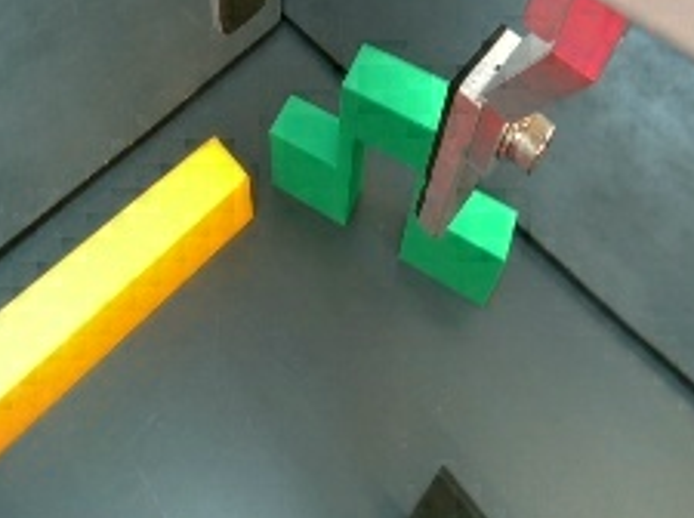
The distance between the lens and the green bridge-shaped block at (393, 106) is 10.2 inches.
